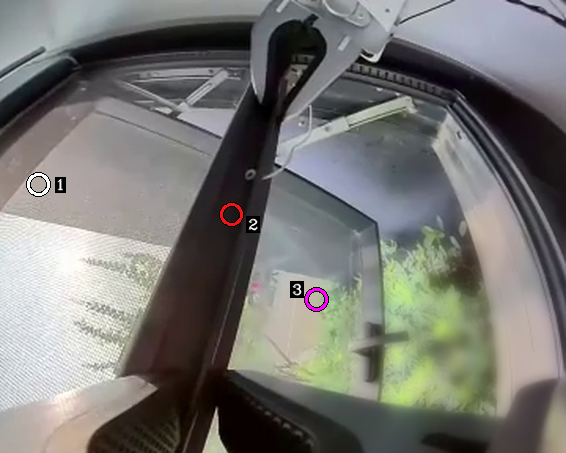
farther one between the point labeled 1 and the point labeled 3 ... The point labeled 3.
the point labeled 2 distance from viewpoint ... 133 mm.
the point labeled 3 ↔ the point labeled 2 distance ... 403 mm.
